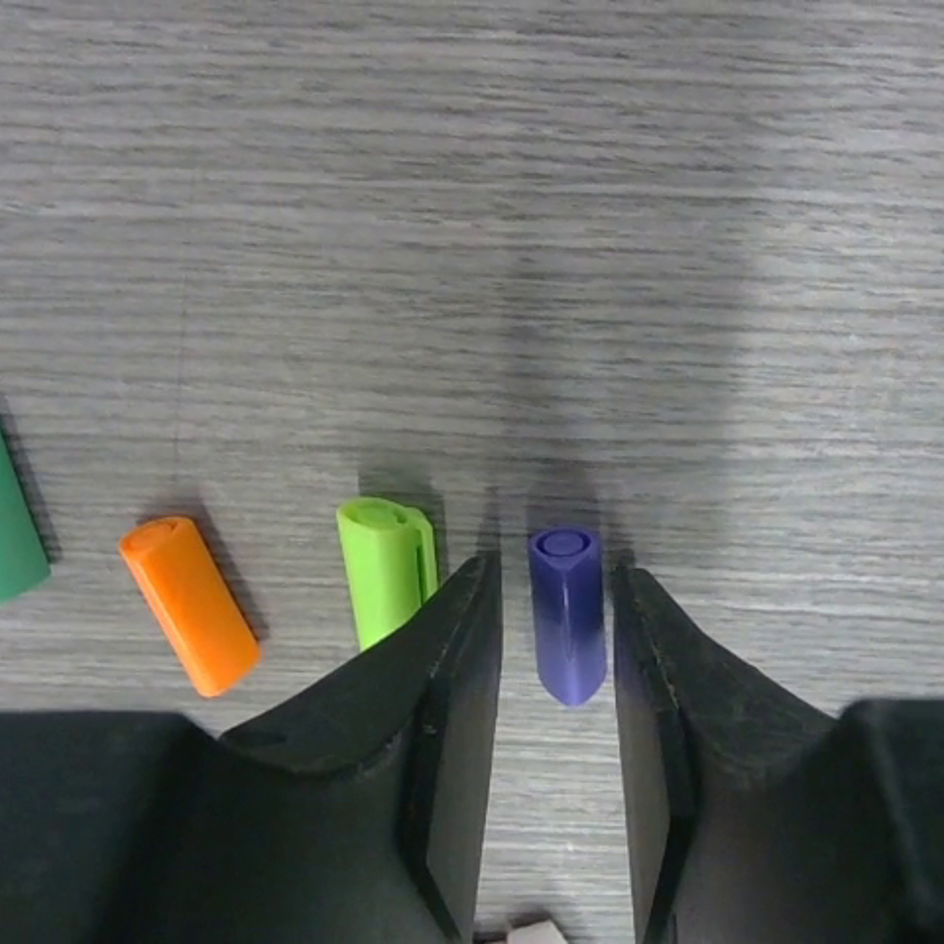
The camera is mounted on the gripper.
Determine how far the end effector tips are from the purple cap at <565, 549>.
~0.010 metres

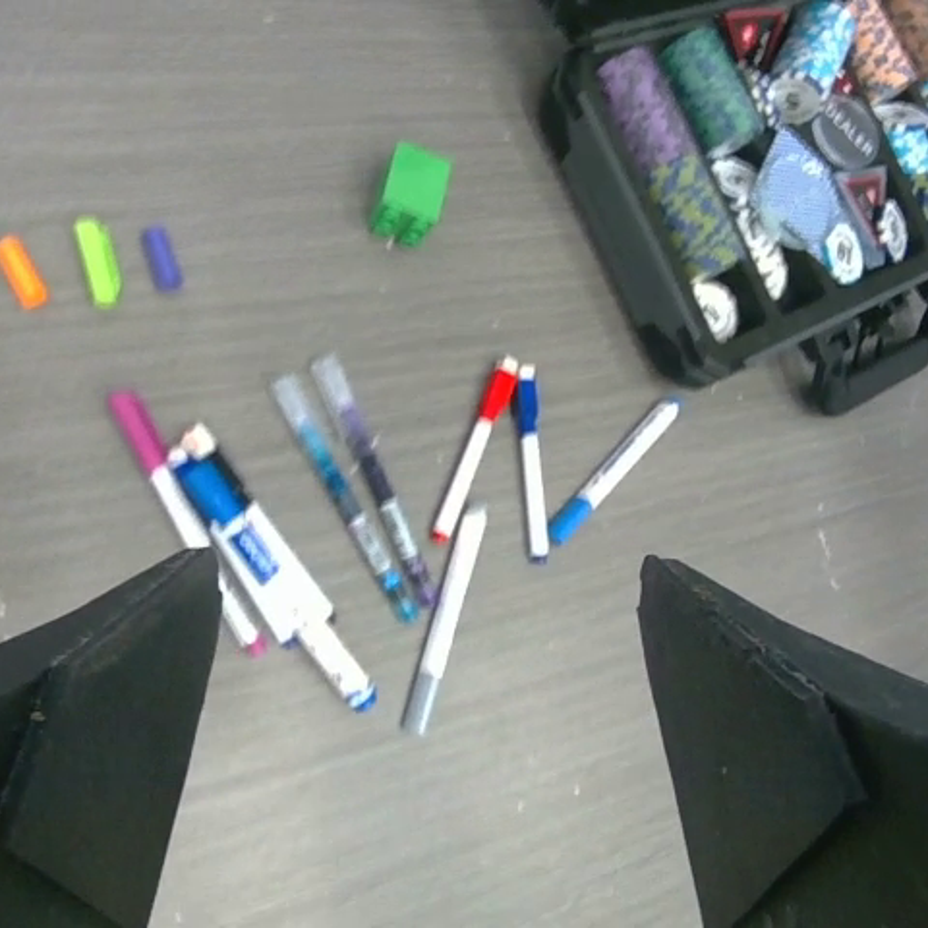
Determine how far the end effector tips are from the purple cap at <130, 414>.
~0.290 metres

